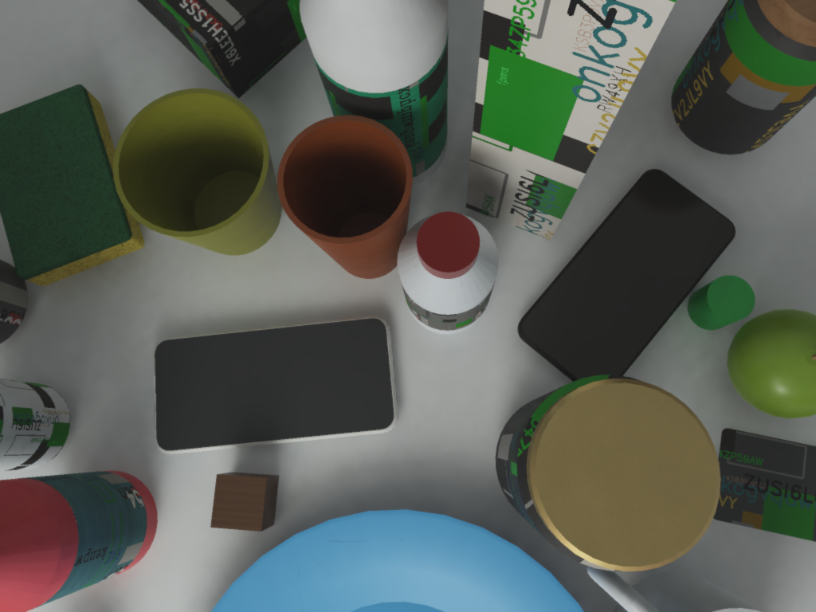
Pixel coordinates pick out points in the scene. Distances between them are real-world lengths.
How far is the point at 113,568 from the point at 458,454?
0.668 feet

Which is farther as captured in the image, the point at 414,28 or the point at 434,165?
the point at 434,165

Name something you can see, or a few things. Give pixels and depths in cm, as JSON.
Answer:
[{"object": "phone", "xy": [626, 279], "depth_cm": 41.8}, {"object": "sponge", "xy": [61, 188], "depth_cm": 43.2}]

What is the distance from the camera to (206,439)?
0.412 meters

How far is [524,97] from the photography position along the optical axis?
28.3cm

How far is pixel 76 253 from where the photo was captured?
0.423 meters

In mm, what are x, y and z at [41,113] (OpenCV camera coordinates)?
(-240, -126, 443)

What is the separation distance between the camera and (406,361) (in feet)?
1.389

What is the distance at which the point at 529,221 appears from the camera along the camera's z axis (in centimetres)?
41.7

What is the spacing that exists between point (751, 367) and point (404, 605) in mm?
237

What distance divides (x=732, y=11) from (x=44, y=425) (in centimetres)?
44.1

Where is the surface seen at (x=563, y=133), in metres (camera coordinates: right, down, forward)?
(0.068, -0.076, 0.297)

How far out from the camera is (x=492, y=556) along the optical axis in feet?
1.246

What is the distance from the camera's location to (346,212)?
1.406ft

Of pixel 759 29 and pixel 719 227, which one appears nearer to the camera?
pixel 759 29

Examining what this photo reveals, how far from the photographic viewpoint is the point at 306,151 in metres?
0.346

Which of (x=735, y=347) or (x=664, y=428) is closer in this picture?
(x=664, y=428)

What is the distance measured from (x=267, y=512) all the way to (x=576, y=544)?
19.9 centimetres
